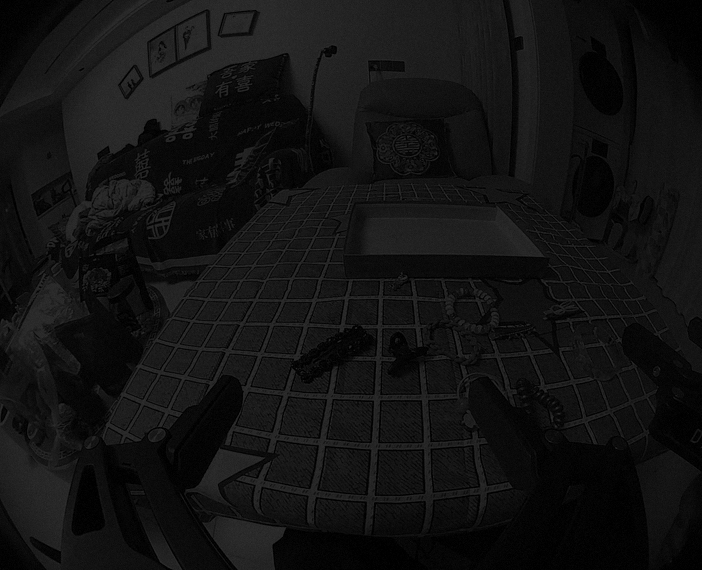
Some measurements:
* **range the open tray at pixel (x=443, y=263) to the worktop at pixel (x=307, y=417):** 0.243 m
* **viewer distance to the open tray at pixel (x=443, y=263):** 0.330 m
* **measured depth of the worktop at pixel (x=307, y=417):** 0.205 m
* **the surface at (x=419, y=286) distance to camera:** 0.332 m
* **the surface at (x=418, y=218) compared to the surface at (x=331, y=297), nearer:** The surface at (x=331, y=297)
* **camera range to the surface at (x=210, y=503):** 0.150 m
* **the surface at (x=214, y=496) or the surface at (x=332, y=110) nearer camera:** The surface at (x=214, y=496)
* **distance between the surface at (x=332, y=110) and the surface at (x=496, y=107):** 1.134 m
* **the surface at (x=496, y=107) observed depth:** 1.079 m
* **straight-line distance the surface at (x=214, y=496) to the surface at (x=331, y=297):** 0.251 m
